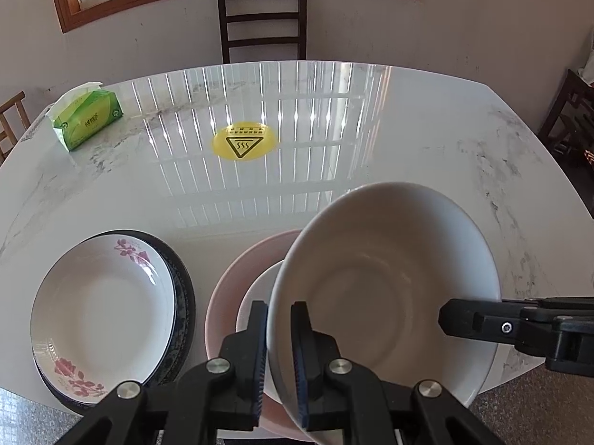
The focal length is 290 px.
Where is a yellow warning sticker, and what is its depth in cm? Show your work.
Location: (244, 142)
Opposite edges: (211, 141), (278, 141)
Apparent size = 278 − 211 = 67 px
Real size ≈ 10.2 cm
Depth = focal length × real size ÷ apparent size = 290 × 10.2 ÷ 67 = 44.1 cm
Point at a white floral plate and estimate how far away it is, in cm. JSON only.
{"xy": [102, 307], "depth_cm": 25.2}
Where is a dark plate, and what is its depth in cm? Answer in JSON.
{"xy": [186, 283], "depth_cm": 25.1}
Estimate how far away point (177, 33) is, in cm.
93.7
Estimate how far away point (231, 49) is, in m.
1.025
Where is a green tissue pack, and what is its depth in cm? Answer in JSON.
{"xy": [88, 119], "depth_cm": 42.9}
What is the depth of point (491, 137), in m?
0.454
